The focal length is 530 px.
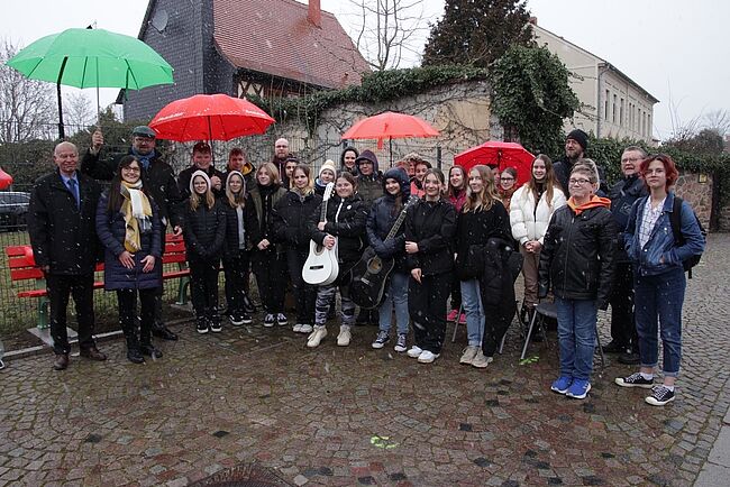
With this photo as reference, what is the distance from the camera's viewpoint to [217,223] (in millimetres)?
5914

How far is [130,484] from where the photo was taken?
10.4 ft

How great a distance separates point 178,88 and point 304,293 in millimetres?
22067

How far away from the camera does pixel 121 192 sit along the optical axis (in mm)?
5043

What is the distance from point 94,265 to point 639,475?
485 centimetres

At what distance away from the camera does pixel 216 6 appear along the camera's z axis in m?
24.6

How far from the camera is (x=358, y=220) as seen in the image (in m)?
5.61

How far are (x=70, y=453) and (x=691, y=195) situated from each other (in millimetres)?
22252

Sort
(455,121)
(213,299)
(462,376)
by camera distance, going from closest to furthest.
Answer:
1. (462,376)
2. (213,299)
3. (455,121)

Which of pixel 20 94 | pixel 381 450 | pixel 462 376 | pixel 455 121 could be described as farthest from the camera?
pixel 20 94

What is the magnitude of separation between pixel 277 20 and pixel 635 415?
27.2m

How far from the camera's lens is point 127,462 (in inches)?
134

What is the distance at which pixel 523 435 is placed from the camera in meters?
3.79

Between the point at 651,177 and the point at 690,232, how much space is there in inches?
20.4

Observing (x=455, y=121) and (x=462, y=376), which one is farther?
(x=455, y=121)

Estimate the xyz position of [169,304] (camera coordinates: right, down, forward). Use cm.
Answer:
(-271, 85, 732)

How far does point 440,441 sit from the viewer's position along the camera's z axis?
3.70m

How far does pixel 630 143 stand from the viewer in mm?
16953

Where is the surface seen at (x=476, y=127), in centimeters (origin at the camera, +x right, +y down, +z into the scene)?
(269, -279, 1273)

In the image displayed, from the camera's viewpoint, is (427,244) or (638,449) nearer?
(638,449)

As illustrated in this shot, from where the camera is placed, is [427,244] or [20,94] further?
[20,94]

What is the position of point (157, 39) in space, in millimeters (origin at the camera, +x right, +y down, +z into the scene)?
(-10258, -10091, 26219)

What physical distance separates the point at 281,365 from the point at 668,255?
351cm
